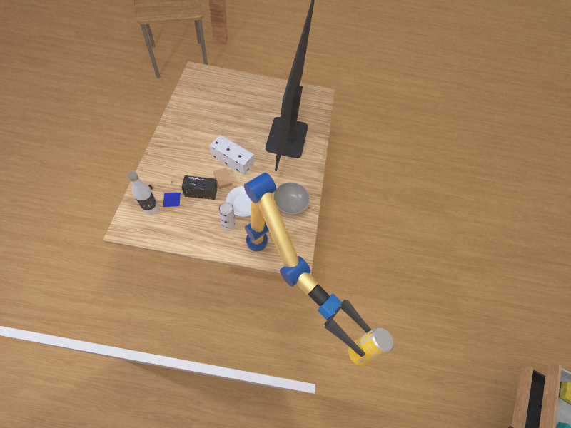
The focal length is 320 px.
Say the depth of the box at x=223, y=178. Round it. 1.3 meters.
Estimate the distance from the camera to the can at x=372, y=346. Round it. 0.8 meters.
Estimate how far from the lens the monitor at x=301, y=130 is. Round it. 1.5 meters.
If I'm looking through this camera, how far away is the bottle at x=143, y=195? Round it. 1.1 meters.
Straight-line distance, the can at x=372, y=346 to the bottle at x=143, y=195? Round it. 0.9 meters.
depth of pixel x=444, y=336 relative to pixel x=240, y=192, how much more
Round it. 0.5 meters.
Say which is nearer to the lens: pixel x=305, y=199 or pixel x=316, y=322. Pixel x=305, y=199.
